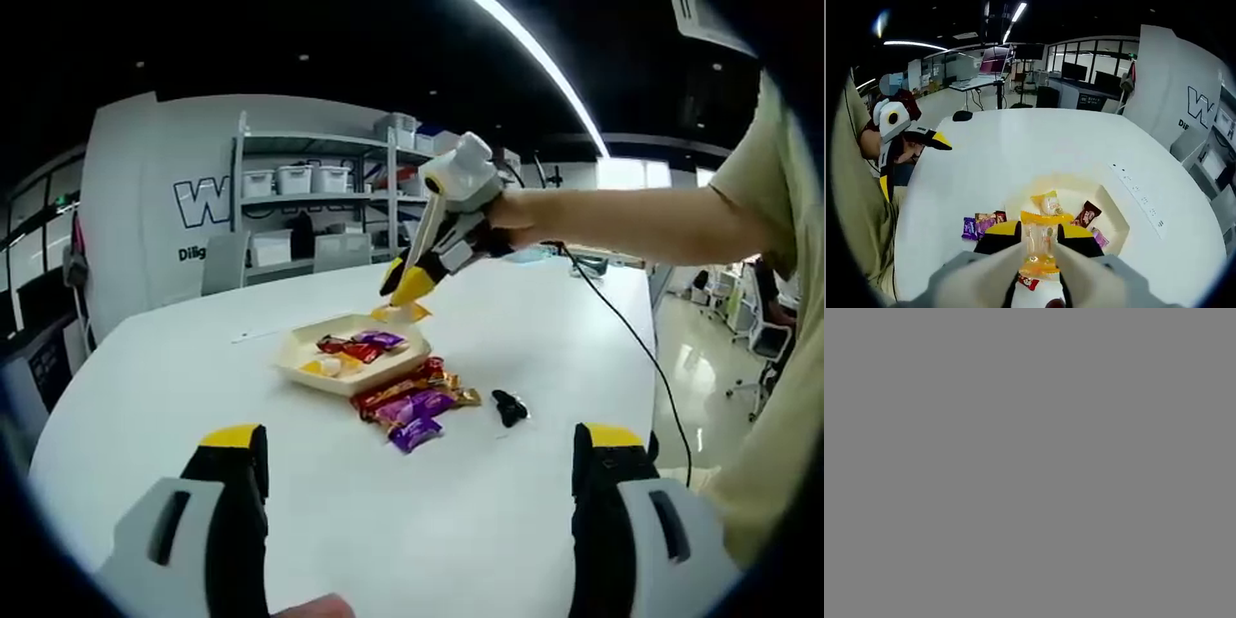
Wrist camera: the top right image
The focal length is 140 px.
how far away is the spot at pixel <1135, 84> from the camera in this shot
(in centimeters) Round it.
161 cm

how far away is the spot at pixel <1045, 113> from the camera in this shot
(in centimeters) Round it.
62 cm

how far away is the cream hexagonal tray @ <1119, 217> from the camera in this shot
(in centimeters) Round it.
20 cm

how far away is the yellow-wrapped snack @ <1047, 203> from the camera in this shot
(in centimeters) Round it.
22 cm

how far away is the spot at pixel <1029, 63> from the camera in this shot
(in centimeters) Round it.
379 cm

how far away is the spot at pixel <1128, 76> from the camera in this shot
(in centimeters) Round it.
161 cm

